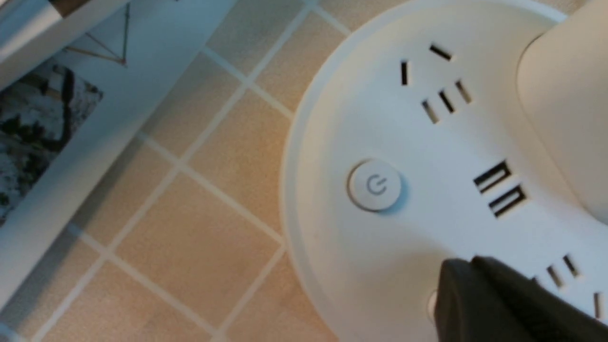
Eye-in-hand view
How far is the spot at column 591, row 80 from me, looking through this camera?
From the look of it, the spot at column 591, row 80 is 0.099 meters from the camera.

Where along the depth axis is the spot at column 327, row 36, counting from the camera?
The estimated depth of the spot at column 327, row 36 from the camera is 0.152 meters.

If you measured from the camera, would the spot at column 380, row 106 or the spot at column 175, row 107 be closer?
Measured from the camera, the closer of the spot at column 380, row 106 and the spot at column 175, row 107 is the spot at column 380, row 106.

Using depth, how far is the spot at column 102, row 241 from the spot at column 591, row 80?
The spot at column 102, row 241 and the spot at column 591, row 80 are 0.144 meters apart.

